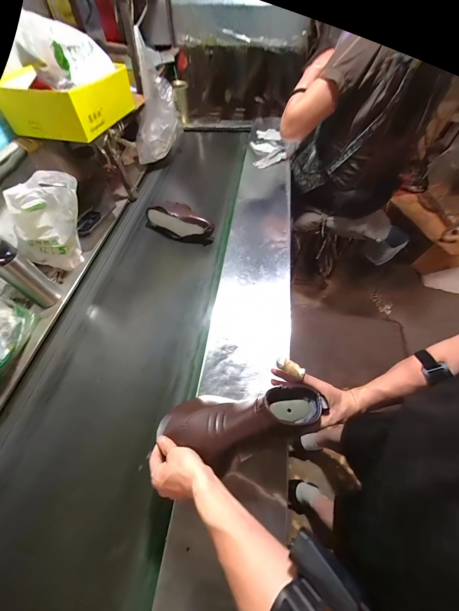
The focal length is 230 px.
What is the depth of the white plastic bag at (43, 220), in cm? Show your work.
Edges: (43, 170), (43, 265)
Actual span ≈ 28.4 cm
Apparent span = 265 - 170 = 95 px
Distance = focal length × actual span / apparent span = 230 × 28.4 / 95 = 68.8 cm
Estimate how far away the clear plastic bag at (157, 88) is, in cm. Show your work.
Edges: (138, 29), (140, 164)
Actual span ≈ 55.7 cm
Apparent span = √((140 - 138)² + (164 - 29)²) = 135 px
Distance = focal length × actual span / apparent span = 230 × 55.7 / 135 = 94.9 cm
